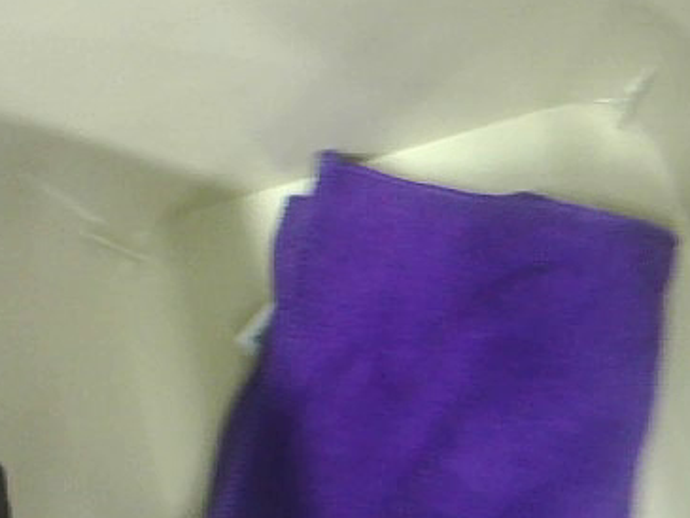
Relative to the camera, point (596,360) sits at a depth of 34.1 cm.
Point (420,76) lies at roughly 32.0 cm from the camera.
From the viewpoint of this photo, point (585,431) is 33.7 cm away.
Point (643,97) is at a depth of 35.5 cm.
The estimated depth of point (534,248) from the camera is 34.8 cm.
